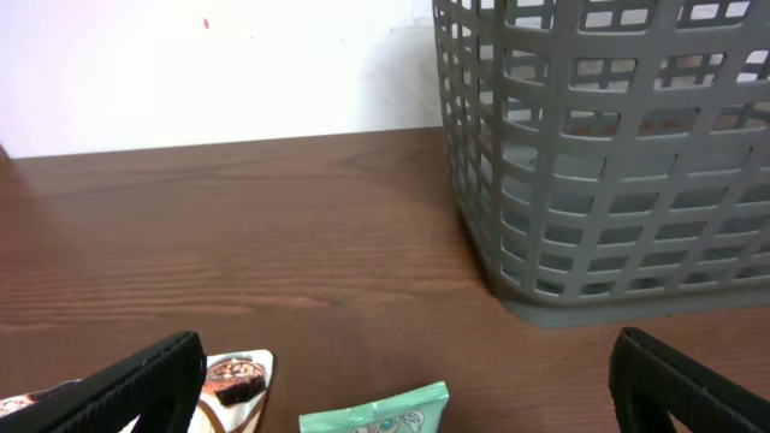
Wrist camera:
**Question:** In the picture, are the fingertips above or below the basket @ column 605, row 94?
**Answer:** In the picture, the fingertips are below the basket @ column 605, row 94.

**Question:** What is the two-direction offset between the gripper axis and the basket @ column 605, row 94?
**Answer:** Move the gripper 9.3 cm to the right and 4.7 cm up.

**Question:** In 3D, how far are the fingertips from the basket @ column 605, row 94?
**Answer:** About 14.4 cm straight-line.

